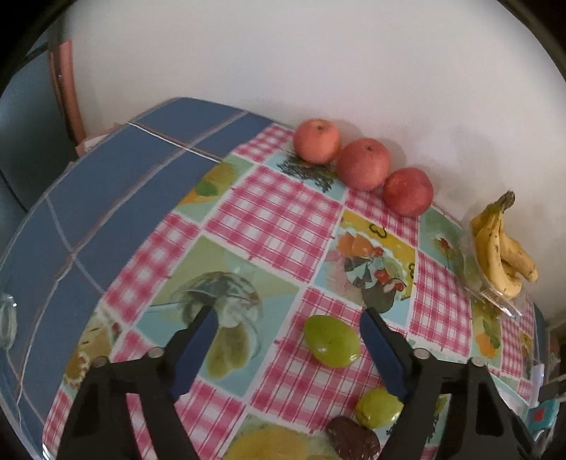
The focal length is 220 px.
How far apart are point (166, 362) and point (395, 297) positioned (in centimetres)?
22.5

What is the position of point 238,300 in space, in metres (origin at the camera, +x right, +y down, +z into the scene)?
(-0.043, 0.046, 0.189)

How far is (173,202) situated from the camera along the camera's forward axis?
22.8cm

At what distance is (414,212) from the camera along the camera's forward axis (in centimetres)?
26.7

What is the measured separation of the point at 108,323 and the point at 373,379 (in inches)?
10.27

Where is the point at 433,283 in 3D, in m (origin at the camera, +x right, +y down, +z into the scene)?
(0.193, 0.046, 0.236)

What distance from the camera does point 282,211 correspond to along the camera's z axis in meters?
0.244

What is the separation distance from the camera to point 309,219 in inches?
9.69

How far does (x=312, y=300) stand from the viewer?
0.201 metres

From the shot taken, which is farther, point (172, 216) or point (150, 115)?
point (150, 115)

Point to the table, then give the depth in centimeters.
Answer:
[142,198], 22.2 centimeters

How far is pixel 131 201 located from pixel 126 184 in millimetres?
40

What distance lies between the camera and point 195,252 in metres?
0.203

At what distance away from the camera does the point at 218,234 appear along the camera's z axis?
217 mm

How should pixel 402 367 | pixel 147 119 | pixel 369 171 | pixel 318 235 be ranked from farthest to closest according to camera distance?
pixel 147 119 → pixel 369 171 → pixel 318 235 → pixel 402 367

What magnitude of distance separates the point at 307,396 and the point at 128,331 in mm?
172

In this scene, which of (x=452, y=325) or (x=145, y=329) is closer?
(x=145, y=329)

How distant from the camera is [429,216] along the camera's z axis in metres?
0.311
